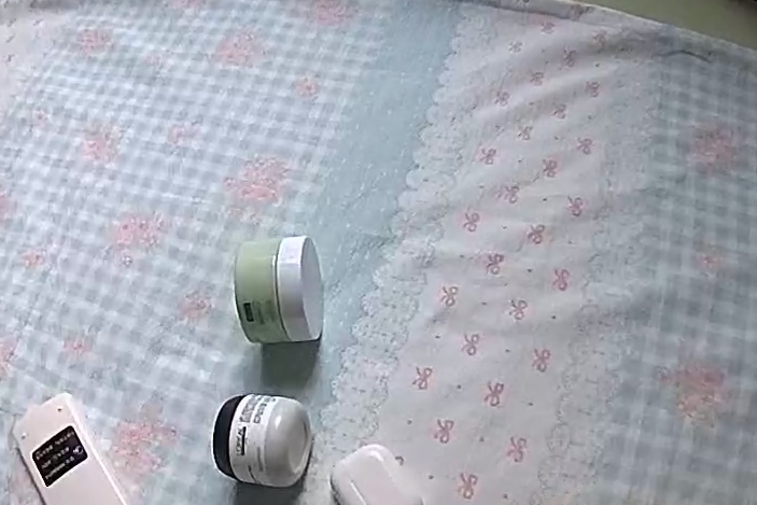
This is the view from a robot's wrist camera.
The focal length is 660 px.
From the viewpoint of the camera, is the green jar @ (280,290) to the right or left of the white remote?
right
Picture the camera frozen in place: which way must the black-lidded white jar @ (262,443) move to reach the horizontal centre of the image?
right
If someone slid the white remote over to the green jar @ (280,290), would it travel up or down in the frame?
up
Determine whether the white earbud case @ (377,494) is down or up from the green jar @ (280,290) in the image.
down
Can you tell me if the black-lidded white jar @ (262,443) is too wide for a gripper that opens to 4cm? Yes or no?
yes
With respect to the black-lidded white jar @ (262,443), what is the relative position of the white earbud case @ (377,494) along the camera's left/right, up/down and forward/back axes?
6.9cm right, 3.4cm down, 0.8cm forward
